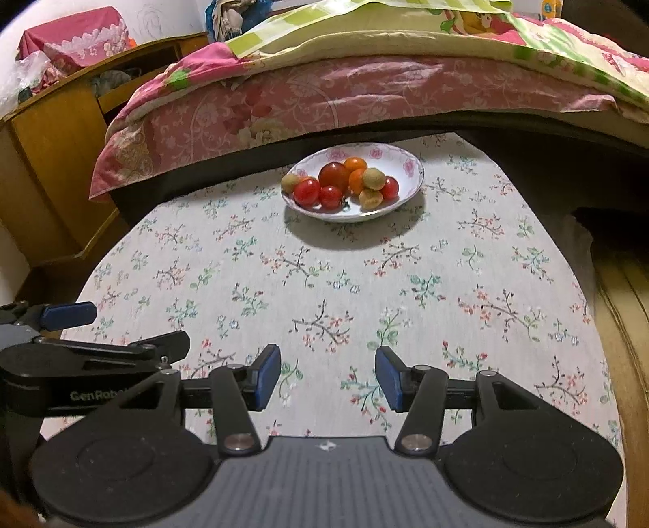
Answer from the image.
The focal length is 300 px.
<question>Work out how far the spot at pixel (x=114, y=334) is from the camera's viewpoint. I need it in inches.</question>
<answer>12</answer>
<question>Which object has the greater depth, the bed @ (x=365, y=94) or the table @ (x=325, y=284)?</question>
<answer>bed</answer>
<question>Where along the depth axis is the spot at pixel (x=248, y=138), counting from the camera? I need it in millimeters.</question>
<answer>427</answer>
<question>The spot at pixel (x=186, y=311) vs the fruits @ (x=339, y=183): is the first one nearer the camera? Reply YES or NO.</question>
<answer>YES.</answer>
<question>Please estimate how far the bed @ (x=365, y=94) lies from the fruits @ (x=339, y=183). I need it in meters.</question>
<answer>0.15</answer>
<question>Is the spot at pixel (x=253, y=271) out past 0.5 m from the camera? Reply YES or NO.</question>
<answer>NO.</answer>
